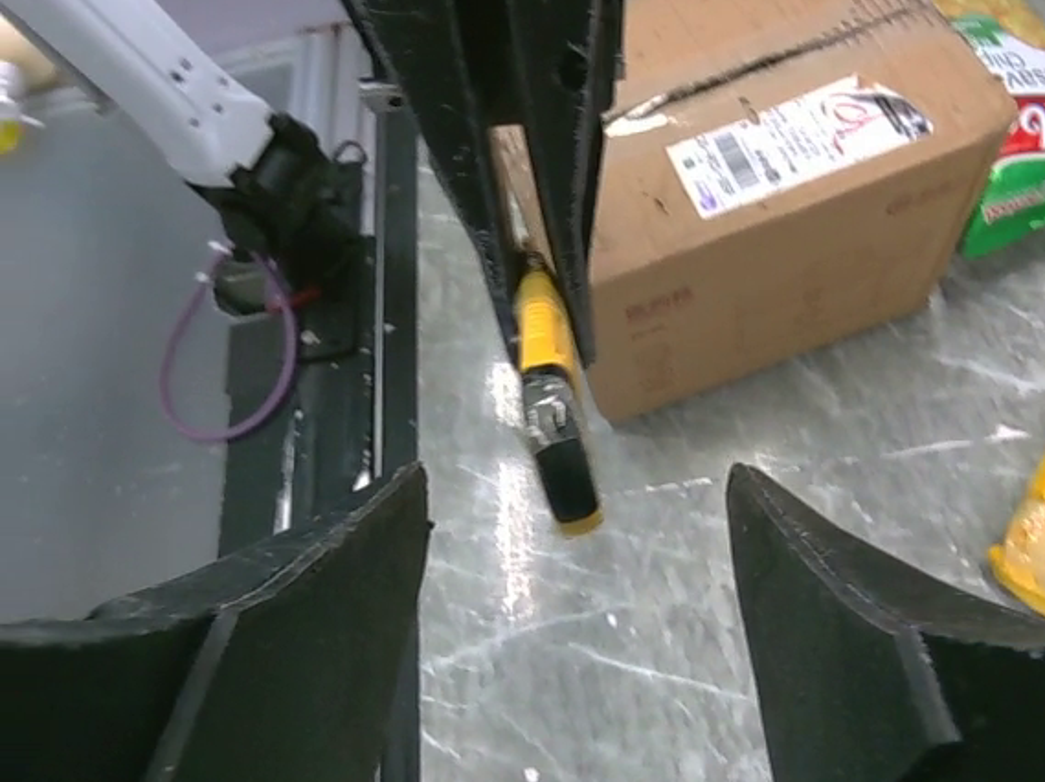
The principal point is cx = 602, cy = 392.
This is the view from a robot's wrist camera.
(1) With axes x right, y down, z forward, give the vector in metres that goes from the camera to the white shipping label.
Solution: (0.129, -0.142, 0.377)
(2) Give me the signed offset of the yellow-and-black cutter from the camera along each of the axes x right, y down, z forward, in metres.
Solution: (-0.010, -0.005, 0.142)
